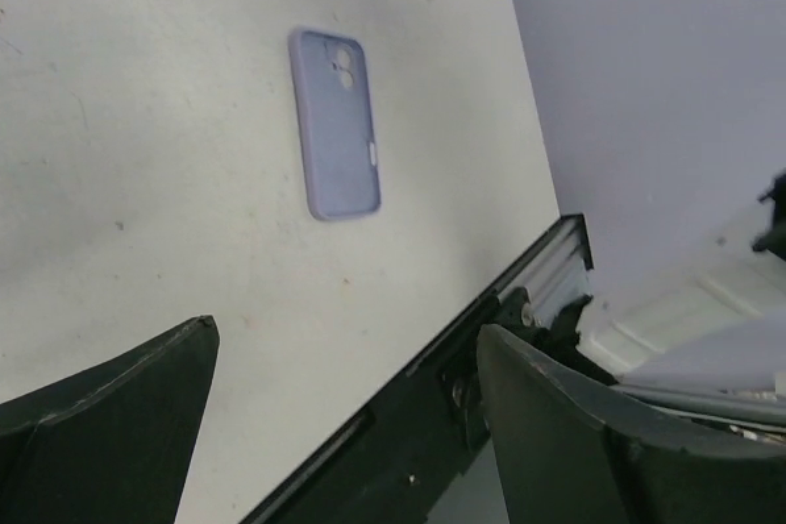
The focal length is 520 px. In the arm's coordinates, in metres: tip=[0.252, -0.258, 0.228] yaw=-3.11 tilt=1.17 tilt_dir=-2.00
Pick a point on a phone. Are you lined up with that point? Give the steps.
Phone: pixel (328, 62)
Going straight down, the gripper lands at: (89, 320)
Offset right in the image ≈ 0.170 m
Offset up in the image ≈ 0.214 m
Image right, in the arm's axes = (cos(yaw), sin(yaw)) = (cos(-3.11), sin(-3.11)) = (-1.000, -0.032)
Image up, in the arm's axes = (-sin(yaw), cos(yaw)) = (0.032, -1.000)
Move = offset right × image right + offset up × image up = 0.170 × (-1.000, -0.032) + 0.214 × (0.032, -1.000) = (-0.163, -0.219) m
New position = tip + move = (0.252, -0.258) + (-0.163, -0.219) = (0.089, -0.477) m
Length of the move = √((-0.163)² + (-0.219)²) = 0.273 m
Lined up (within 0.02 m)? 0.273 ≥ 0.02, so no
